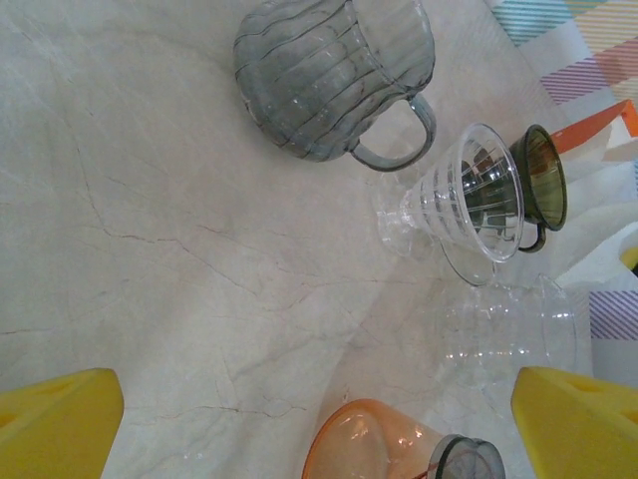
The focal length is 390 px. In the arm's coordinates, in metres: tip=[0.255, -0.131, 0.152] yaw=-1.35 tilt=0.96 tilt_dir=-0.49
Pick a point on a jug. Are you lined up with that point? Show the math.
Jug: at (322, 65)
Going straight down, the gripper lands at: (126, 359)
Error right in the image ≈ 0.063 m
Error up in the image ≈ 0.153 m
Image right, in the arm's axes = (cos(yaw), sin(yaw)) = (cos(-1.35), sin(-1.35)) = (0.219, -0.976)
Image up, in the arm's axes = (-sin(yaw), cos(yaw)) = (0.976, 0.219)
Move = error right × image right + error up × image up = 0.063 × (0.219, -0.976) + 0.153 × (0.976, 0.219) = (0.163, -0.028) m
New position = tip + move = (0.255, -0.131) + (0.163, -0.028) = (0.418, -0.159) m
Length of the move = √(0.163² + (-0.028)²) = 0.165 m
Lined up (within 0.02 m)? 0.165 ≥ 0.02, so no
